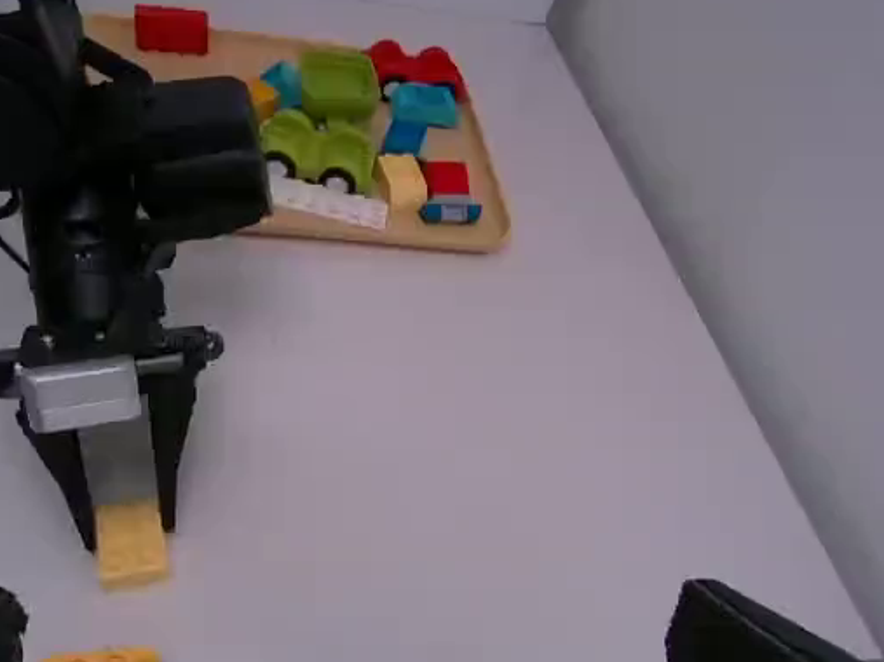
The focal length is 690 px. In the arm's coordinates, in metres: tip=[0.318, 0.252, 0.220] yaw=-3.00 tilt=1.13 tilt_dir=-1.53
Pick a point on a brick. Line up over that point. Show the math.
Brick: pixel (131, 546)
Where the gripper would land: below the image
Offset right in the image ≈ -0.062 m
Offset up in the image ≈ 0.111 m
Image right, in the arm's axes = (cos(yaw), sin(yaw)) = (cos(-3.00), sin(-3.00)) = (-0.990, -0.141)
Image up, in the arm's axes = (-sin(yaw), cos(yaw)) = (0.141, -0.990)
Move = offset right * image right + offset up * image up = -0.062 * (-0.990, -0.141) + 0.111 * (0.141, -0.990) = (0.077, -0.101) m
New position = tip + move = (0.318, 0.252) + (0.077, -0.101) = (0.395, 0.151) m
Length of the move = sqrt(0.077^2 + (-0.101)^2) = 0.127 m
Lined up before moving (within 0.02 m)? 0.127 >= 0.02, so no
